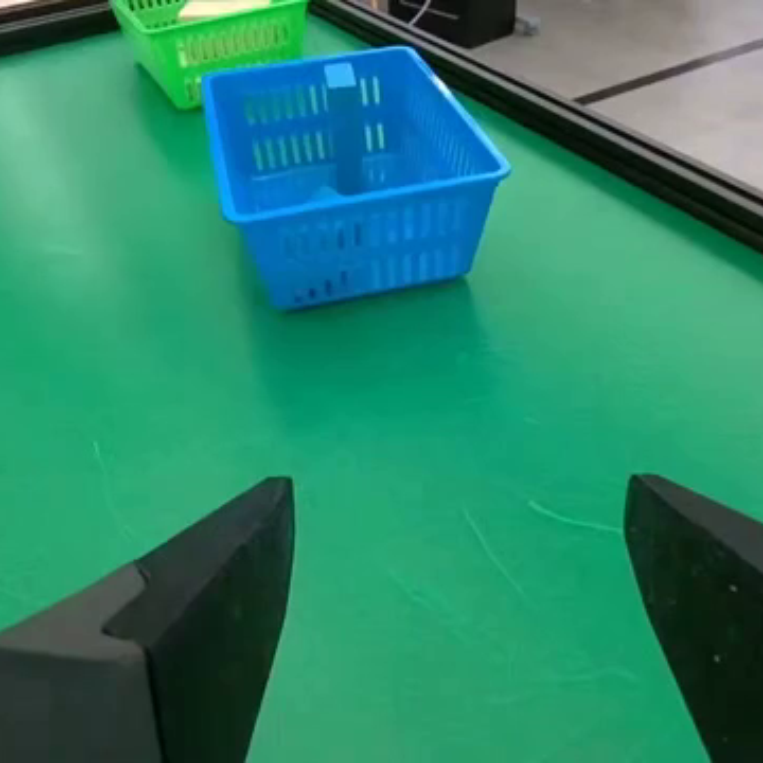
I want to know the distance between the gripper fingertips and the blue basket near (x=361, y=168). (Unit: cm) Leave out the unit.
27.8

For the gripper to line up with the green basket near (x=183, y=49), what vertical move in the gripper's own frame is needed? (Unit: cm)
up: 10.2

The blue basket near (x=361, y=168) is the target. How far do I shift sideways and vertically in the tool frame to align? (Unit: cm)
left: 2.5 and up: 3.6

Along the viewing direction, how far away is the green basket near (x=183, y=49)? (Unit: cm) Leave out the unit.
42.3

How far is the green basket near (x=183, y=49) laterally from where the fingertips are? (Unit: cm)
left: 13.9

